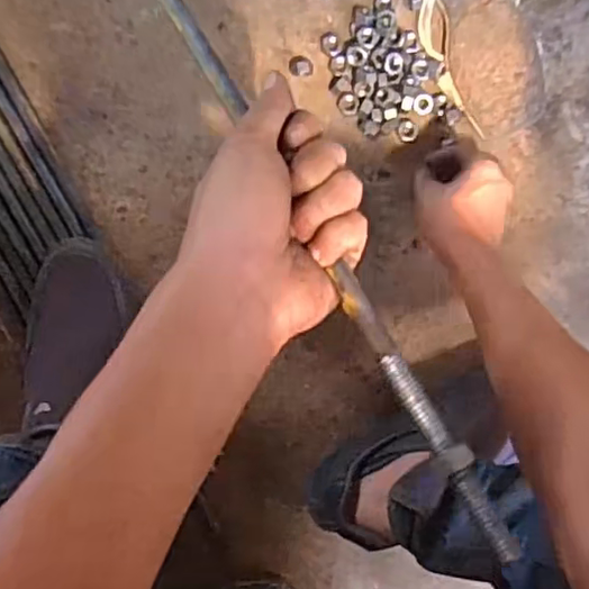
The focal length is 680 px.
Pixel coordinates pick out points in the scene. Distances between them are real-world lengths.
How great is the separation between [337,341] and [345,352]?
0.013 meters

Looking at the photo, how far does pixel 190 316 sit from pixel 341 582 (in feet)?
1.517

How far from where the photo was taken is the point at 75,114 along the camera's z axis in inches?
24.83

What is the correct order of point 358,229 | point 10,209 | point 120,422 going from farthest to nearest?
1. point 10,209
2. point 358,229
3. point 120,422

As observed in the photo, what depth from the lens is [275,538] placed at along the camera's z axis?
638 mm

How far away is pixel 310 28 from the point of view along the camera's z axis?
645 millimetres

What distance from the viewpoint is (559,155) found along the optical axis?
65.3cm

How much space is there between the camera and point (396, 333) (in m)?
0.650

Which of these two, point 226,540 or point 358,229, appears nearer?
point 358,229

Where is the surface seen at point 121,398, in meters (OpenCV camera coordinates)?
(-0.070, 0.042, 0.279)

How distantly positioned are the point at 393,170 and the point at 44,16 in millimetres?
350

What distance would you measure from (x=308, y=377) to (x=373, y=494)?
0.132m

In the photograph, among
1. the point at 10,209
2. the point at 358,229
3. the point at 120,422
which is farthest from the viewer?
the point at 10,209

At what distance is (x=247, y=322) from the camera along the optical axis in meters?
0.281

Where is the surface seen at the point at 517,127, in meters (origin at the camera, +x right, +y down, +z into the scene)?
(0.217, -0.162, 0.646)

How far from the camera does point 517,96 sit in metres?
0.638

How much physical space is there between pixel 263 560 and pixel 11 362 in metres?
0.296

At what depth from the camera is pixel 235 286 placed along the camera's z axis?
27.9 cm

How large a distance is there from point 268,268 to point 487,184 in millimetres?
322

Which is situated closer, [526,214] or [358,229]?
[358,229]

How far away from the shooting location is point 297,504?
641 millimetres

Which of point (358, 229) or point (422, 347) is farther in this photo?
point (422, 347)

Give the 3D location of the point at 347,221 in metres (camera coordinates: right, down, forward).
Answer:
(0.025, -0.033, 0.307)
